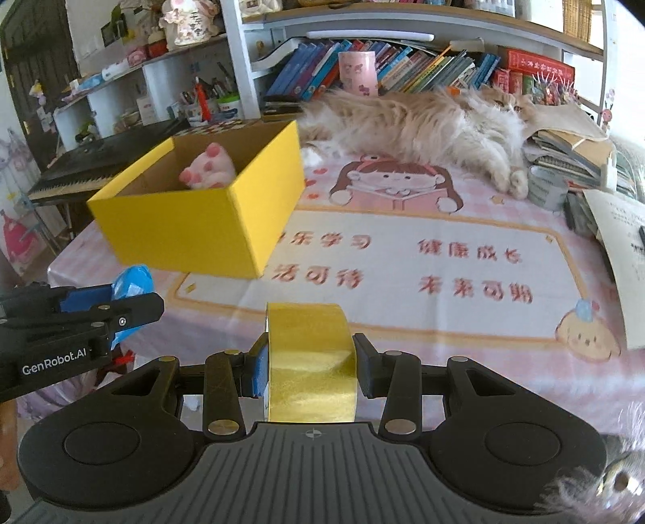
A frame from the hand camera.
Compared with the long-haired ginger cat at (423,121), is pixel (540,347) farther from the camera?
No.
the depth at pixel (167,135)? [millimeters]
748 millimeters.
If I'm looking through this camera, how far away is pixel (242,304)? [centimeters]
30.8 centimeters.
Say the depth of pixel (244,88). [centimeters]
66.5 centimeters.
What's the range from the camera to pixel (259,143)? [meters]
0.426 meters.
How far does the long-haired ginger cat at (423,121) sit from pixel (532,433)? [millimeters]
527 millimeters.
